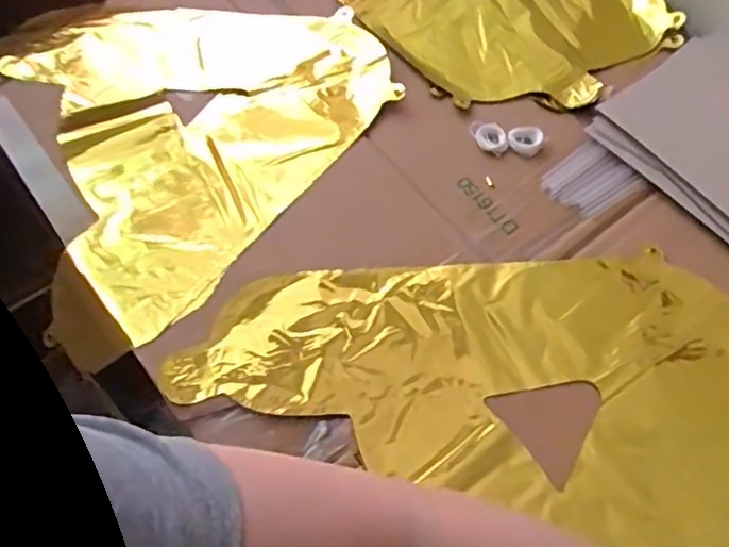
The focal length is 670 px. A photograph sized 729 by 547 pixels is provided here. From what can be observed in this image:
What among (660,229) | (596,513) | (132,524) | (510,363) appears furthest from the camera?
(660,229)

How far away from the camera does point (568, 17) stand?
2.242 ft

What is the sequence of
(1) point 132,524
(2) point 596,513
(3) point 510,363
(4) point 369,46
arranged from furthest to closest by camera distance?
(4) point 369,46 > (3) point 510,363 > (2) point 596,513 > (1) point 132,524

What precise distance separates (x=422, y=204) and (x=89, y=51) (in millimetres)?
381

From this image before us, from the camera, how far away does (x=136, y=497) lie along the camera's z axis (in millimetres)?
270

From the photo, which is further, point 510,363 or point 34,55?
point 34,55

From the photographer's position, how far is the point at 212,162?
0.584 meters

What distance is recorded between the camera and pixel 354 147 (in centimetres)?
57.4

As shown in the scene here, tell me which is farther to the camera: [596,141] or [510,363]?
[596,141]

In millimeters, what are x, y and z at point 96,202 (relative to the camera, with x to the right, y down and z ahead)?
(-221, -58, 560)

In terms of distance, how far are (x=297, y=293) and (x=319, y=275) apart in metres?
0.023

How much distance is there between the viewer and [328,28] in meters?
0.636

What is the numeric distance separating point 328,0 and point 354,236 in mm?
283

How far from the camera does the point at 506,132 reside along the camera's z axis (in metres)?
0.572

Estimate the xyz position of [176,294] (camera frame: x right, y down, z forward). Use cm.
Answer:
(-14.5, 1.6, 52.6)

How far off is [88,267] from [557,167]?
0.390 meters

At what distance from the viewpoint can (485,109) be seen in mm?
589

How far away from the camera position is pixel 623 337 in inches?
18.76

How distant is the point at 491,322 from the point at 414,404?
0.083 metres

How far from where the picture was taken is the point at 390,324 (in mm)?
494

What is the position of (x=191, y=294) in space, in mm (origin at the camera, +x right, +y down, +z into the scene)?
(-134, 16, 524)

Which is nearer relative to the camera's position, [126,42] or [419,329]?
[419,329]

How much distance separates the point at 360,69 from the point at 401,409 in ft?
1.013
